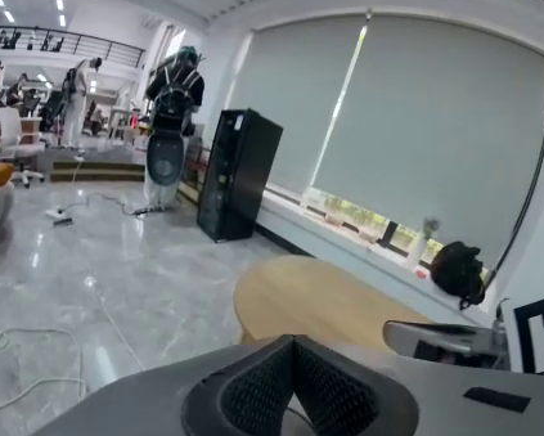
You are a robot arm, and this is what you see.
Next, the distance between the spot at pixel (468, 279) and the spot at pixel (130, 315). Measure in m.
1.848 m

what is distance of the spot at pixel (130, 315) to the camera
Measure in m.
0.696 m

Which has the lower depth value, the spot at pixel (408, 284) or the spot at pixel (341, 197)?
the spot at pixel (408, 284)

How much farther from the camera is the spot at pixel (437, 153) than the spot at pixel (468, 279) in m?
0.314 m

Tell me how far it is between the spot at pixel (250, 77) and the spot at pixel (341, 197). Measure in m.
2.046 m

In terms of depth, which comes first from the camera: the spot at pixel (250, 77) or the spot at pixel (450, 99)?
the spot at pixel (450, 99)

